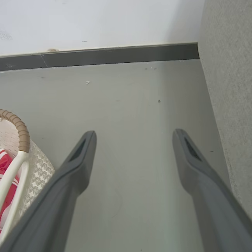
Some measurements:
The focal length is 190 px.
The camera is separated from the white wall at (30,20) by 0.41 meters.
The spot at (56,158) lies at a distance from the white wall at (30,20) of about 0.30 meters.
The spot at (143,219) is at a depth of 0.32 meters.
Relative to the camera, the spot at (103,69) sits at a depth of 0.50 meters.
Between the spot at (105,218) and the spot at (242,32), the one closer to the camera is the spot at (242,32).
How much farther the spot at (68,42) is than the spot at (56,158) from the camera: 0.07 meters.
